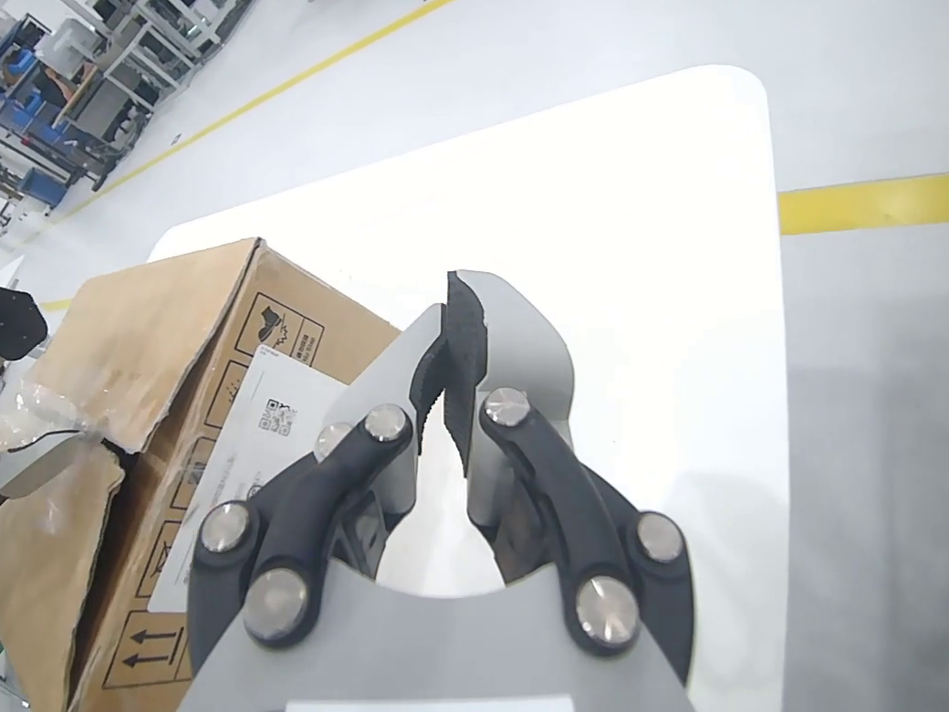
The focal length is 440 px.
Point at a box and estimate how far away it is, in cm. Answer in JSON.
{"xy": [151, 352], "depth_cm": 24.8}
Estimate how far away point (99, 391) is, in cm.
26.9
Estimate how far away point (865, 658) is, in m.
0.524
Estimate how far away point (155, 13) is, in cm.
414.9
